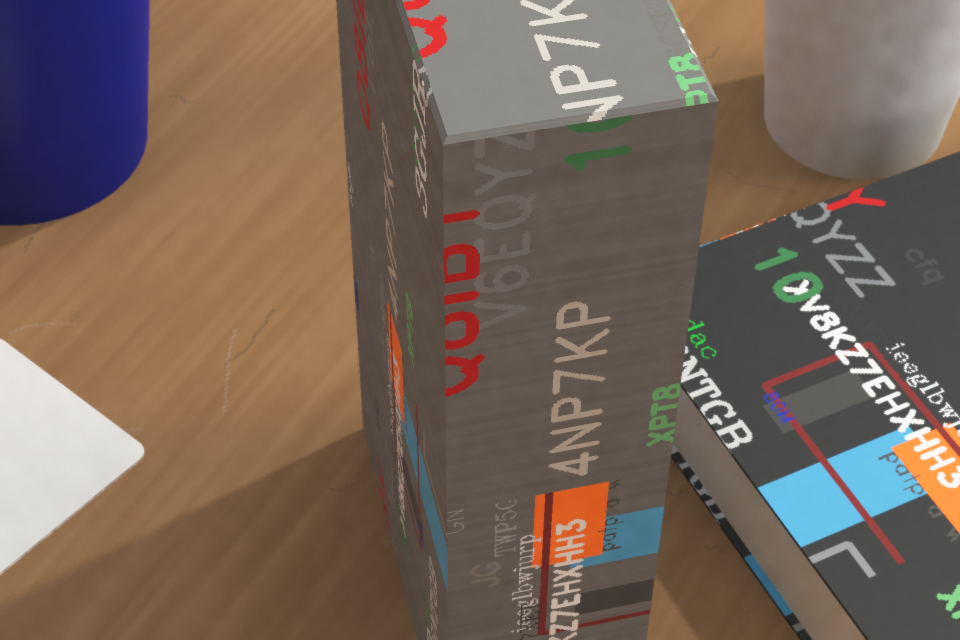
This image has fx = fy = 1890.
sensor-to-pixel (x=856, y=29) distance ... 45 cm
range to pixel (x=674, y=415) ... 31 cm
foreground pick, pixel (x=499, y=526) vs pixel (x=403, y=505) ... Pixel (x=499, y=526)
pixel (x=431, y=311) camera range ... 29 cm
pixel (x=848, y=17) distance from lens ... 45 cm
